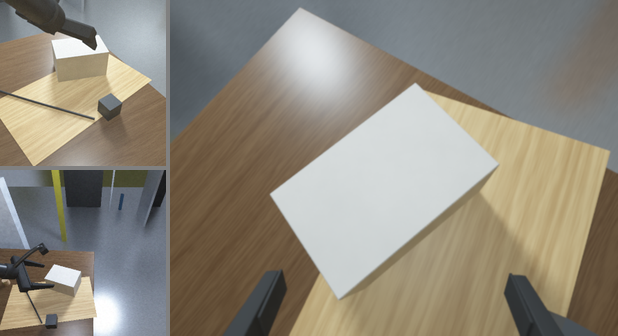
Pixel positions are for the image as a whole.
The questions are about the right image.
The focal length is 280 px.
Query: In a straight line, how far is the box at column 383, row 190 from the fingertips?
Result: 8.6 cm
